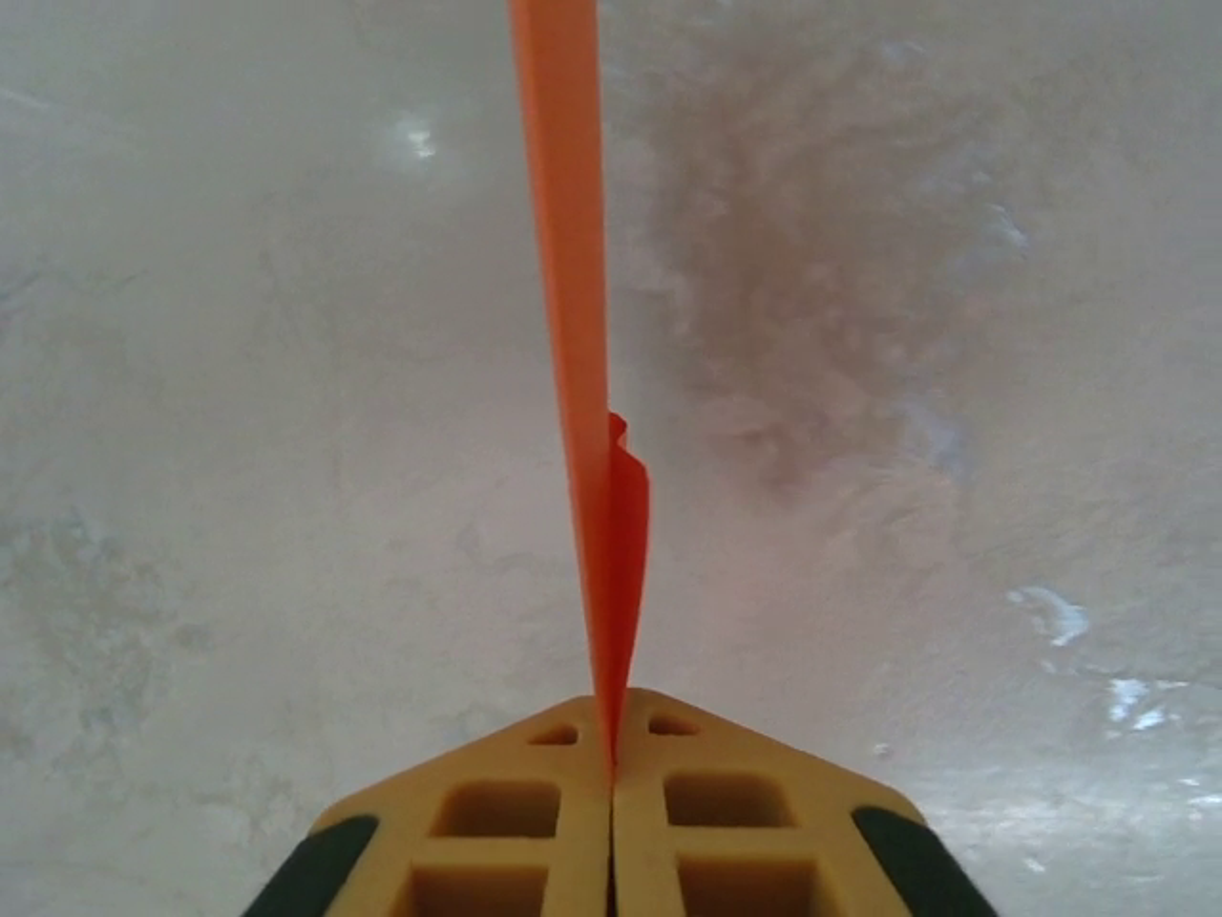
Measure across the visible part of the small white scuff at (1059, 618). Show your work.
Real span ≈ 1.4 cm
Edges: (1028, 587), (1078, 637)
Span in the image = sqrt((1078 - 1028)^2 + (637 - 587)^2) = 71 px
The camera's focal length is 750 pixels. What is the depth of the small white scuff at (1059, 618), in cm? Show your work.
Depth = focal length * real span / span in the image = 750 * 1.4 / 71 = 14.8 cm
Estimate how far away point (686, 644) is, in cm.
18.9
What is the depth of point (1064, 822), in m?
0.15
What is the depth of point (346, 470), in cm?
23.4
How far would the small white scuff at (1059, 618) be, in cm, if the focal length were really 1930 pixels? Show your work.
Depth = focal length * real span / span in the image = 1930 * 1.4 / 71 = 38.1 cm
